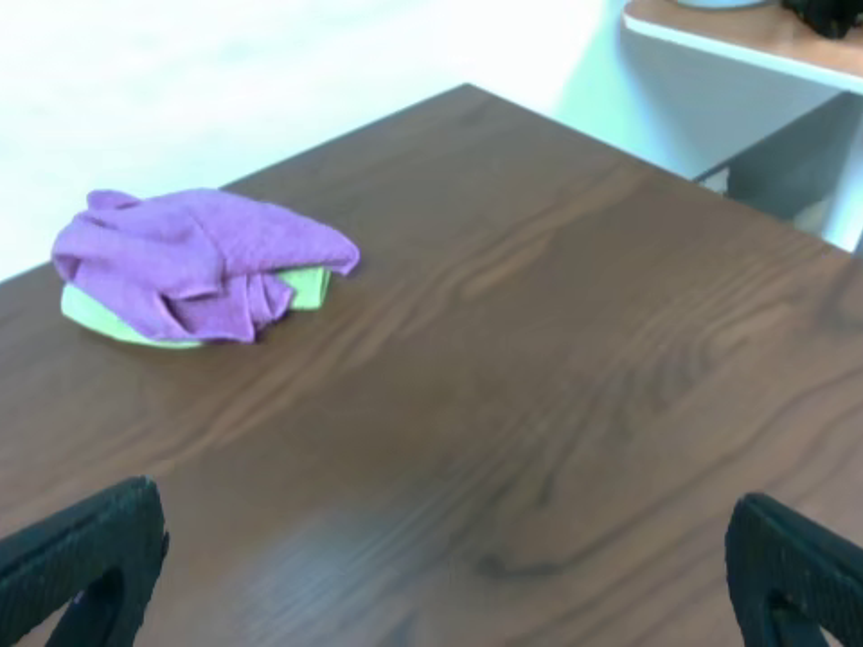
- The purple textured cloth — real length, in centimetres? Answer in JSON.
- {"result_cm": 22.9}
